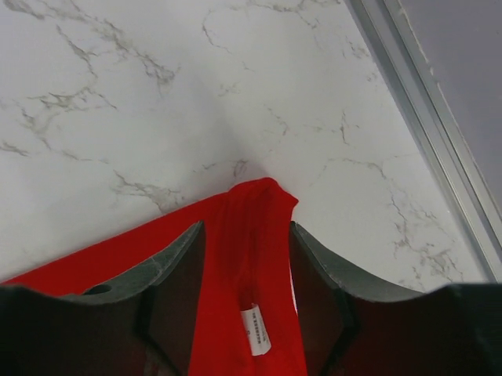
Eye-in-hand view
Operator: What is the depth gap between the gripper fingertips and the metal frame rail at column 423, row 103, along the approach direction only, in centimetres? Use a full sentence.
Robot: Looking down the gripper's axis, the fingertips are behind the metal frame rail at column 423, row 103 by 10.4 cm.
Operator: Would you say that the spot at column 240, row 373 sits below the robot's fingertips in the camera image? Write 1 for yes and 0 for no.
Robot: 1.
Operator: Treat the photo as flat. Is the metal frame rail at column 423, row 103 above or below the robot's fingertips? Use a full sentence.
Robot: The metal frame rail at column 423, row 103 appears above the robot's fingertips in the photo.
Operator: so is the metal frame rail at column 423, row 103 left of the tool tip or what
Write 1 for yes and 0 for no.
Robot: 0
